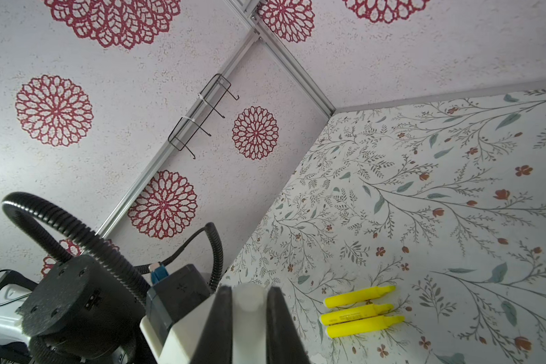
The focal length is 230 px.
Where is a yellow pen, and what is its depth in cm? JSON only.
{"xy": [382, 322], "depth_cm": 32.7}
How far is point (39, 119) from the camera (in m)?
0.594
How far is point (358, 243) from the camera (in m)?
0.438
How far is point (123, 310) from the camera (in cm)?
17.5
